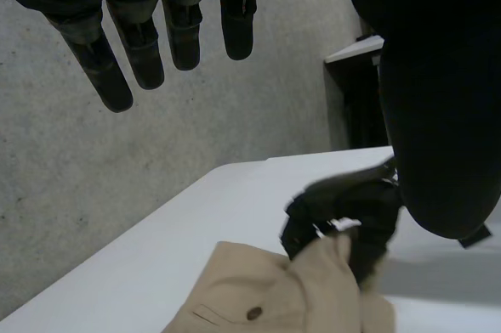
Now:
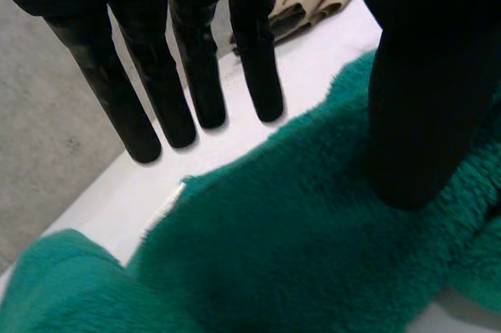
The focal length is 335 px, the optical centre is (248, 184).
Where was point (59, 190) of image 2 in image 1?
[56, 262]
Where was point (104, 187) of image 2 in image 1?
[97, 275]
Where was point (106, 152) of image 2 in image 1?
[107, 232]
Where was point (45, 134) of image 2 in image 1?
[62, 211]
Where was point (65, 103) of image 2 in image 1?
[87, 186]
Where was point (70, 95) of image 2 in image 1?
[93, 180]
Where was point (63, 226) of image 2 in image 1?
[51, 304]
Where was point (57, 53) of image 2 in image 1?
[95, 144]
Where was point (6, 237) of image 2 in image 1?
out of view
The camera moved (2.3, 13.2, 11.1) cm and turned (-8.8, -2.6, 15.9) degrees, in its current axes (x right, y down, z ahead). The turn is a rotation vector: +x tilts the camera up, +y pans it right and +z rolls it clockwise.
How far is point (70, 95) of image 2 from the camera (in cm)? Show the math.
In image 1: (93, 180)
Lens distortion: small
Without the rotation = (93, 180) rotated by (8.8, 2.6, -15.9) degrees = (108, 170)
Parallax in y = 170 - 95 = 75 px
Pixels from centre = 170 - 184 = -14 px
Depth = (focal length * move down - pixels from centre * move ahead) / parallax = (335 * 13.2 - (-14) * 11.1) / 75 = (4422 - (-155.4)) / 75 = 4577.4 / 75 = 61.0 cm
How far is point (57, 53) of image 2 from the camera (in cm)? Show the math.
In image 1: (95, 144)
Lens distortion: small
Without the rotation = (95, 144) rotated by (8.8, 2.6, -15.9) degrees = (98, 135)
Parallax in y = 135 - 53 = 82 px
Pixels from centre = 135 - 184 = -49 px
Depth = (focal length * move down - pixels from centre * move ahead) / parallax = (335 * 13.2 - (-49) * 11.1) / 82 = (4422 - (-543.9)) / 82 = 4965.9 / 82 = 60.6 cm
